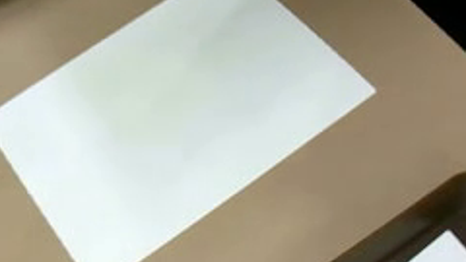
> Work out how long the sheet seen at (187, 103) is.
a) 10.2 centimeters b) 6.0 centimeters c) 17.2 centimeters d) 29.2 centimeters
d)
